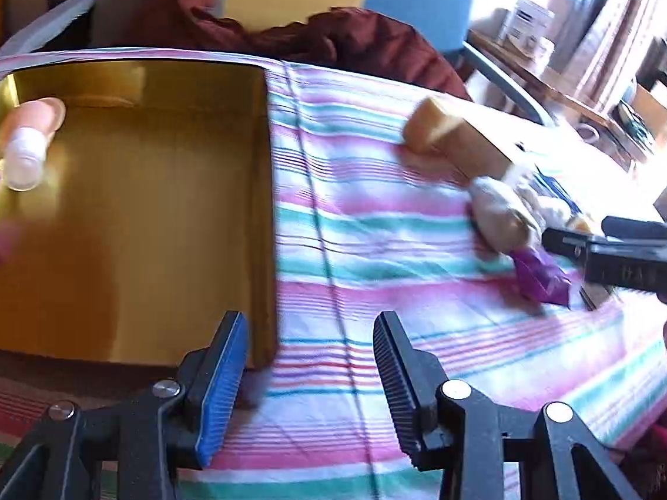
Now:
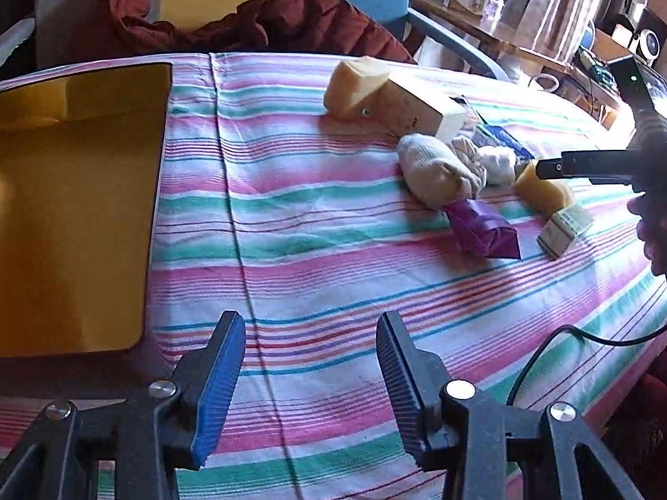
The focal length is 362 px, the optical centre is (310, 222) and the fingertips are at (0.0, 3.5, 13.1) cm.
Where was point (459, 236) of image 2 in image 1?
[522, 280]
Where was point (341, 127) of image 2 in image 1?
[416, 159]
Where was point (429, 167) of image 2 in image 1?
[503, 213]
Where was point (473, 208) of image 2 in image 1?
[536, 256]
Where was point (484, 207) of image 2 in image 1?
[545, 256]
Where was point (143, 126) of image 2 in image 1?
[222, 127]
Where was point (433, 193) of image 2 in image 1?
[504, 238]
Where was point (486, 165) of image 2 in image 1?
[545, 216]
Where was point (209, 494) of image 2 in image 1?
out of view
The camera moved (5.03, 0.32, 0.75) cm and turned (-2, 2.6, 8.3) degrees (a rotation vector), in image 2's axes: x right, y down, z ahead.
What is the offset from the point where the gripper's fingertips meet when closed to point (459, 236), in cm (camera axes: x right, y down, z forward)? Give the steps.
In image 1: (522, 280)
Lens distortion: too large to triangulate
Depth ≈ 25.0 cm
Right of the camera ≈ 11.0 cm
Down from the camera ≈ 1.0 cm
From the fingertips = (right, down, depth) - fingertips = (11.0, 1.0, 25.0) - (0.0, 3.5, 13.1) = (11.0, -2.5, 11.9) cm
Between the fingers? no
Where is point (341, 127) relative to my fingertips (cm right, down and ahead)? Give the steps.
In image 1: (416, 159)
Lens distortion: too large to triangulate
Depth ≈ 35.4 cm
Right of the camera ≈ 3.1 cm
Down from the camera ≈ -9.6 cm
From the fingertips = (right, down, depth) - fingertips = (3.1, -9.6, 35.4) - (0.0, 3.5, 13.1) = (3.1, -13.1, 22.3) cm
Between the fingers? no
